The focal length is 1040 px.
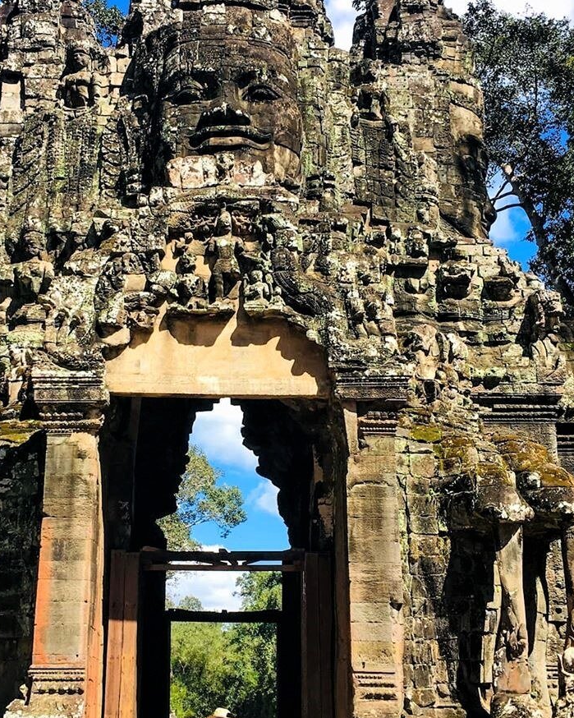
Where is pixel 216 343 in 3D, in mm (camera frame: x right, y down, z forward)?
(-808, -173, 11872)

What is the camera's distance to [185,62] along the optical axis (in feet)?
53.5

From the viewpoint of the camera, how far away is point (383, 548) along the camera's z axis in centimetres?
1108

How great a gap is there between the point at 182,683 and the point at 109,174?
38.3m

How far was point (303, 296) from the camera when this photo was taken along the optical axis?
1187 cm

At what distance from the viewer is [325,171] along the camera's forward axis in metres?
17.2

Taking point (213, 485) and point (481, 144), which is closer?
point (481, 144)

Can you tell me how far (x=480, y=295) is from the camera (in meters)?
16.0

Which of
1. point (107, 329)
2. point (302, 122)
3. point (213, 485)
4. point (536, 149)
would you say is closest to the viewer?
point (107, 329)

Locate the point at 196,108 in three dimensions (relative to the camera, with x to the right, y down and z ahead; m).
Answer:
(-1.40, -3.85, 16.15)

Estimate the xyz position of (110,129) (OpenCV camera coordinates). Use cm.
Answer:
(-303, -394, 1787)

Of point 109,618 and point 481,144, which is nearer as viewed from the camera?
point 109,618

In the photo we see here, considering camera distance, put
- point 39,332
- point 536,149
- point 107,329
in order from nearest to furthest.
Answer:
point 107,329 → point 39,332 → point 536,149

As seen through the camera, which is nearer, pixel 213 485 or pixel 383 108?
pixel 383 108

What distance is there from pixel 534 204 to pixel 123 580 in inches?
912

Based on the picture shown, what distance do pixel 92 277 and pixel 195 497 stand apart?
1222 inches

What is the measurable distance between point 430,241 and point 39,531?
7805mm

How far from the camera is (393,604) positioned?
10.9 metres

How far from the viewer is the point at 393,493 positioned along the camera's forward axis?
11.3 metres

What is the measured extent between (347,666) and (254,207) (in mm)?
5313

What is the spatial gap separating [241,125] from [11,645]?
27.3ft

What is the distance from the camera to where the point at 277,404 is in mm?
16136

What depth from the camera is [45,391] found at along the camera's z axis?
36.7 feet
